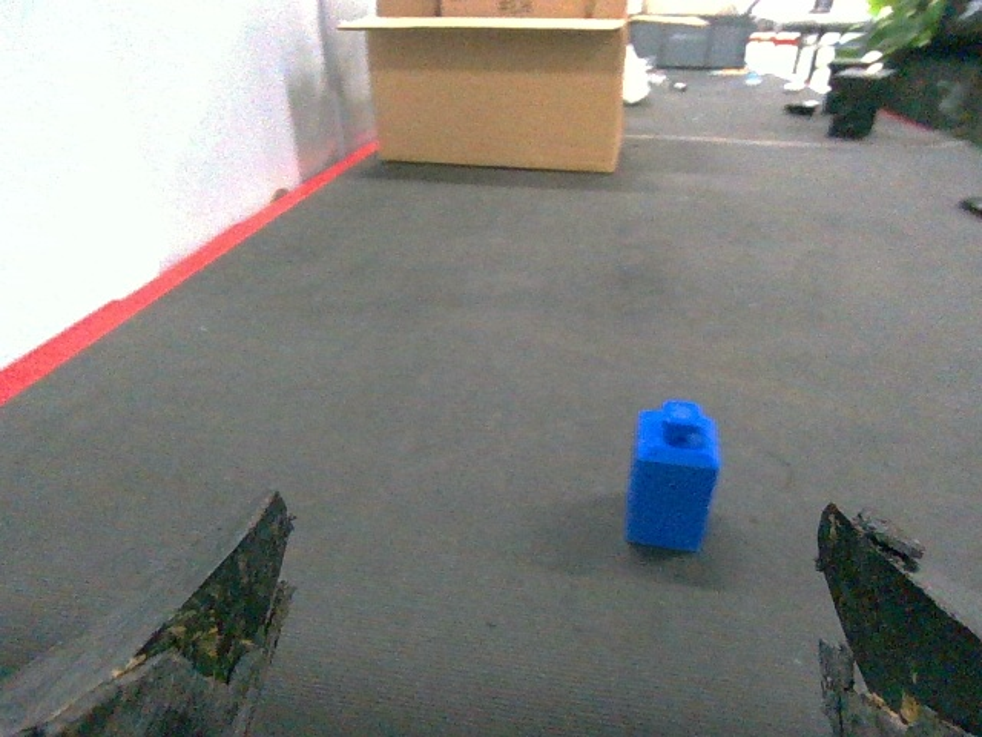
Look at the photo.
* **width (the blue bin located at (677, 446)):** 4.6 cm
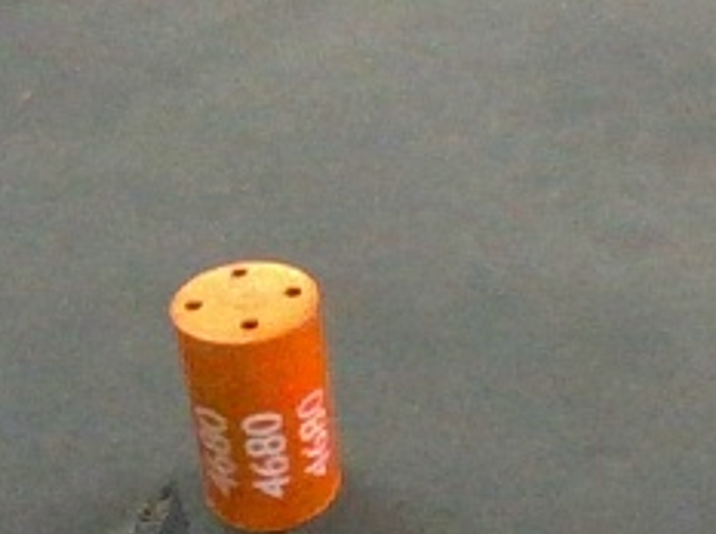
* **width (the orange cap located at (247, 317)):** 4.2 cm
